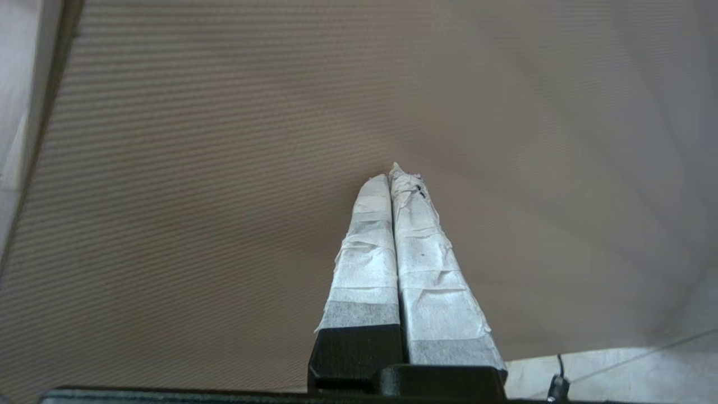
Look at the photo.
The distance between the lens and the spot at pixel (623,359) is 69.6 centimetres.
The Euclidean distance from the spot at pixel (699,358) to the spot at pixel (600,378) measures 16.4 centimetres.
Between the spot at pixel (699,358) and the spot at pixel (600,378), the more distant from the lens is the spot at pixel (600,378).
